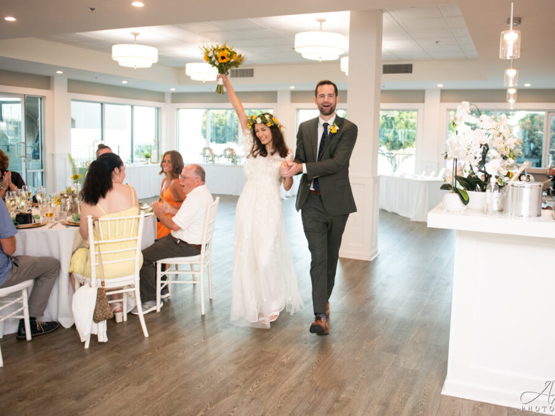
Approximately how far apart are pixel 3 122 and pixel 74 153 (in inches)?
76.4

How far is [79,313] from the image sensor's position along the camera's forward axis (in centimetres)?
365

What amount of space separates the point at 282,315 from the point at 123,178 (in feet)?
5.78

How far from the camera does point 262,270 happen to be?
4.04 m

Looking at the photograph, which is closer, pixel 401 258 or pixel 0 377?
pixel 0 377

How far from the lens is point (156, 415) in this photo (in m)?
2.81

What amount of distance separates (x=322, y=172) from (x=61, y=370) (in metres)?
2.27

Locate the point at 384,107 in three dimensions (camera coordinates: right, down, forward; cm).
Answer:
(284, -265, 1348)

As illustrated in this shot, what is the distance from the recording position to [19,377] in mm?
3257

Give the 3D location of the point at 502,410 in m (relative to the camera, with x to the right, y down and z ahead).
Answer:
(1.29, 1.16, 2.92)

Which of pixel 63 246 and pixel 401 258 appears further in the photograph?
pixel 401 258

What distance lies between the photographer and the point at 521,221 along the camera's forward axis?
274 centimetres

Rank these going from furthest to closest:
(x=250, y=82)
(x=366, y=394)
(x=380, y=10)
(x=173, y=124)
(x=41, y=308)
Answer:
(x=173, y=124)
(x=250, y=82)
(x=380, y=10)
(x=41, y=308)
(x=366, y=394)

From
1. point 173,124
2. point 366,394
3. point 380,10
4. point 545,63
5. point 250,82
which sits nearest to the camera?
point 366,394

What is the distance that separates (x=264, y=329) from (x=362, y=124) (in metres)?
3.34

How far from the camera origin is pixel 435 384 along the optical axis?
10.5 ft

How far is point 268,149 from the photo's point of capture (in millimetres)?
4132

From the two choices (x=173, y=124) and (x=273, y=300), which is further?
(x=173, y=124)

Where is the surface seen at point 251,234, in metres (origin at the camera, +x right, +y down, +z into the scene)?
(-0.20, 0.21, 4.08)

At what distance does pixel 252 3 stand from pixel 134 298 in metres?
3.01

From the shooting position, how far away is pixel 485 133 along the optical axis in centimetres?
308

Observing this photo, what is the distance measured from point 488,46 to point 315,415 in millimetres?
6140

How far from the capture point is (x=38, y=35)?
6932 mm
